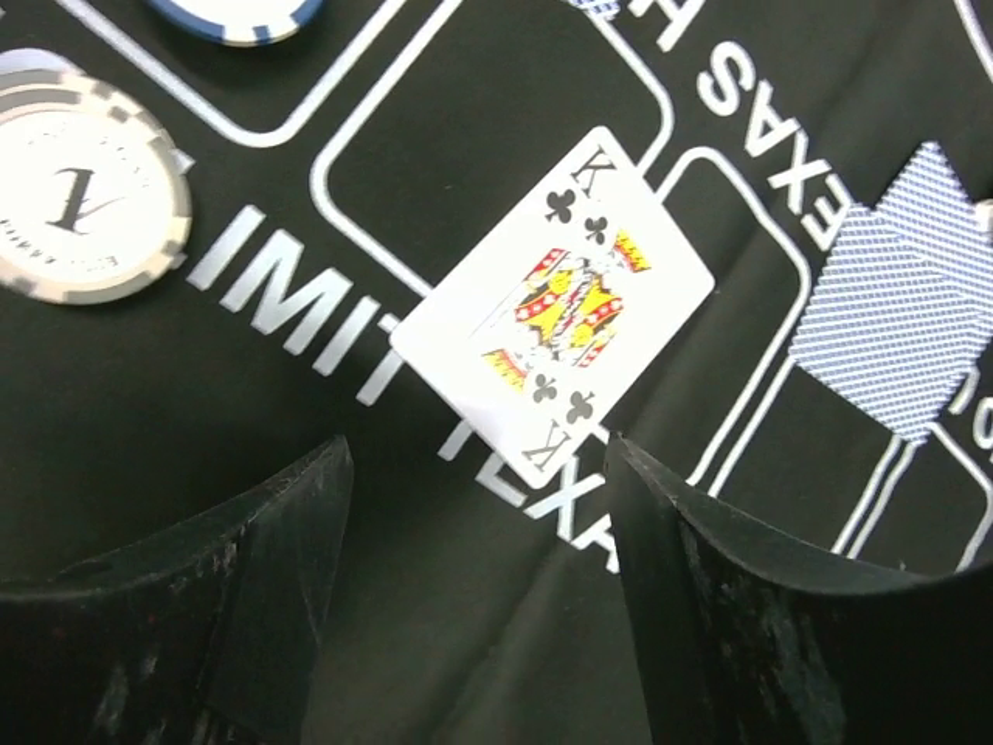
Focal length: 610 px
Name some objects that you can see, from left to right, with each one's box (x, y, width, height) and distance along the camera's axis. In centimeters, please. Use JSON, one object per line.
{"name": "white poker chip", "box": [0, 70, 191, 234], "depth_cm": 11.6}
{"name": "face-down playing card", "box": [391, 127, 323, 360], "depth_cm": 17.2}
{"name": "face-down playing card", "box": [790, 206, 187, 238], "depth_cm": 22.9}
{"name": "face-down playing card", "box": [875, 141, 118, 218], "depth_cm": 23.1}

